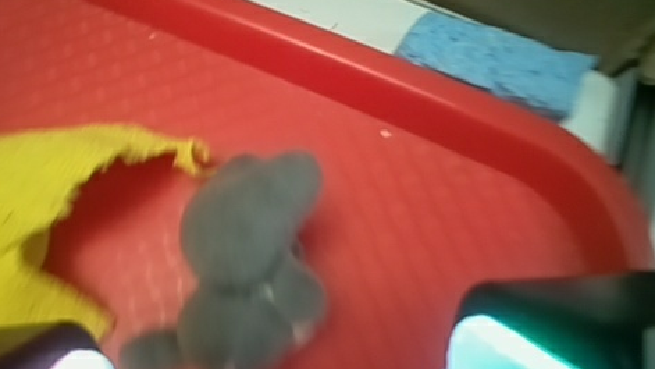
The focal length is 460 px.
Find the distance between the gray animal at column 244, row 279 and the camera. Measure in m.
Around 0.117 meters.
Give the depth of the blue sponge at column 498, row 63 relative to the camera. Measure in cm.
I'd estimate 16.2 centimeters.
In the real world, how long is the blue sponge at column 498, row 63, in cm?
About 6.3 centimeters, I think.
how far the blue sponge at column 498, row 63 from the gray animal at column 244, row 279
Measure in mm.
119 millimeters or so.
